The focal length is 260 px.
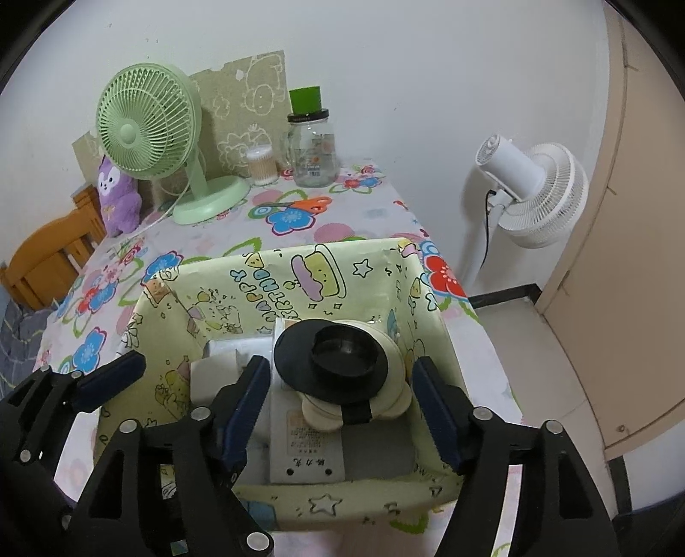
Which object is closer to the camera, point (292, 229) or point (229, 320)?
point (229, 320)

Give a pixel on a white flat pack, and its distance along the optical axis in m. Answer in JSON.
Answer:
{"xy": [300, 446], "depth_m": 0.135}

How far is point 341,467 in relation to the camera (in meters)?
0.130

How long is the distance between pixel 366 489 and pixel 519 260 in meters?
1.162

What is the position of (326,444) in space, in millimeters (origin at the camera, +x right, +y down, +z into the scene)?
(-8, 90, 139)

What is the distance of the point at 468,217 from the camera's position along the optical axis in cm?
71.8

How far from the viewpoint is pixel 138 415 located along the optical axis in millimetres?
118

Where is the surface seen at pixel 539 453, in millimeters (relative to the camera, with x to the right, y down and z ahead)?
(62, 50, 53)

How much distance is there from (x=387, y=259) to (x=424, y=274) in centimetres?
3.6

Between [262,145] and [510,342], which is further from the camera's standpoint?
[510,342]

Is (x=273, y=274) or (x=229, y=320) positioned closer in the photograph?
(x=273, y=274)

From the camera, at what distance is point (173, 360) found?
0.173 metres

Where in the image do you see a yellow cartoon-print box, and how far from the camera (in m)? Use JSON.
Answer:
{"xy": [206, 283], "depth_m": 0.177}

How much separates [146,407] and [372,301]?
183 mm

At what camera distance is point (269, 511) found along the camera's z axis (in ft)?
0.232

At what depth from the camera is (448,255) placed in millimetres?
819

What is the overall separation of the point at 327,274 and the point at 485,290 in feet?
3.618

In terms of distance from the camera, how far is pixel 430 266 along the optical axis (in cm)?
29.3

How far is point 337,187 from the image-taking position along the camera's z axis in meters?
0.451

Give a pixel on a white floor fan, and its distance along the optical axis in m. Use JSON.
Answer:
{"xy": [535, 193], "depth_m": 0.441}
